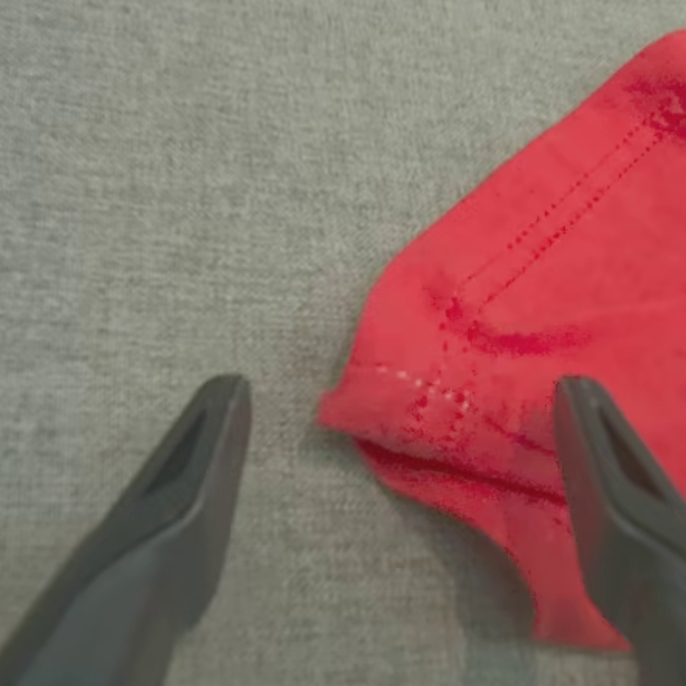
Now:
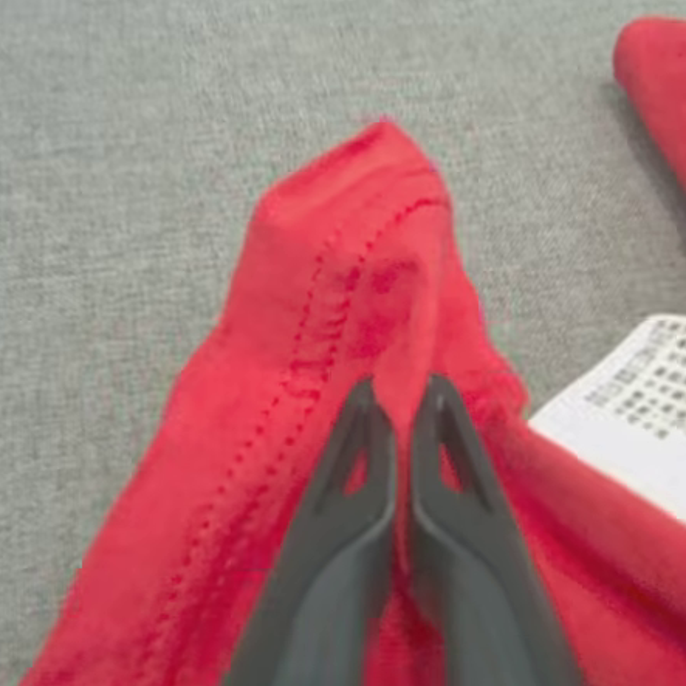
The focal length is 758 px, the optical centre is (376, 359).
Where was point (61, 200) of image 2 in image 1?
out of view
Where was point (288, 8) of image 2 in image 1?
out of view
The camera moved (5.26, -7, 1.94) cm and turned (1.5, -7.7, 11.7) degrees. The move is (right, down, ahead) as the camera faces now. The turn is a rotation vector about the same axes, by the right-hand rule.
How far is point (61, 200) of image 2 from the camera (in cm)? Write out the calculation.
Match in image 1: out of view, so can't triangulate
Depth ≈ 15.8 cm
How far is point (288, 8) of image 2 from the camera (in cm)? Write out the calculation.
Match in image 1: out of view, so can't triangulate
Depth ≈ 20.0 cm
